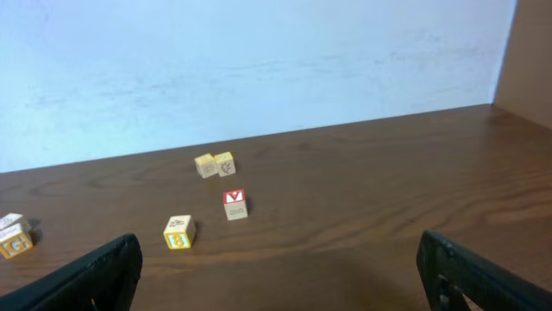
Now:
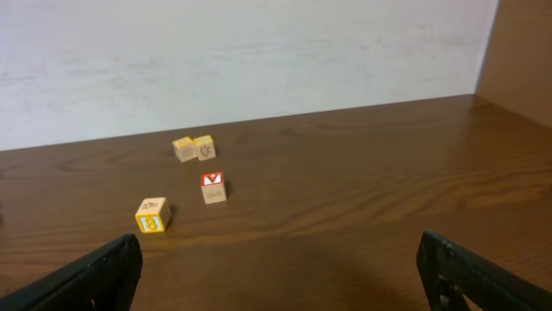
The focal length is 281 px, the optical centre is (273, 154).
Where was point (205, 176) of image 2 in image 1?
[227, 194]
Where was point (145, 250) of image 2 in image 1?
[173, 266]
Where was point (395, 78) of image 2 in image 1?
[410, 90]
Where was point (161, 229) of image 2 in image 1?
[188, 245]
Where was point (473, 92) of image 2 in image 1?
[491, 101]
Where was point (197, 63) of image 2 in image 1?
[216, 82]
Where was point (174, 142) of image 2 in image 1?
[196, 159]
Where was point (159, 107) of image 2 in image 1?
[180, 124]
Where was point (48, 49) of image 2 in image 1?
[80, 74]
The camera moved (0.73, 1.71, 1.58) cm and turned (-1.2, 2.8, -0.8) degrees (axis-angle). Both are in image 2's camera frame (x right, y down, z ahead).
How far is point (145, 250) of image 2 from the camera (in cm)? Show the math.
In image 1: (173, 266)
Lens distortion: small
Without the rotation = (173, 266) rotated by (1.2, -2.8, 0.8) degrees = (157, 260)
Shift in x = 157 - 145 = 12 px
Pixels from centre = 157 - 273 = -116 px
Depth = (focal length * move right - pixels from centre * move ahead) / shift = (281 * 0.73 - (-116) * 1.58) / 12 = (205.13 - (-183.28)) / 12 = 388.41 / 12 = 32.4 cm
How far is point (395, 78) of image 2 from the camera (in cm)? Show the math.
In image 1: (410, 90)
Lens distortion: small
Without the rotation = (410, 90) rotated by (1.2, -2.8, 0.8) degrees = (395, 87)
Shift in y = 87 - 78 = 9 px, too small to triangulate
Estimated depth ~ 61.0 cm
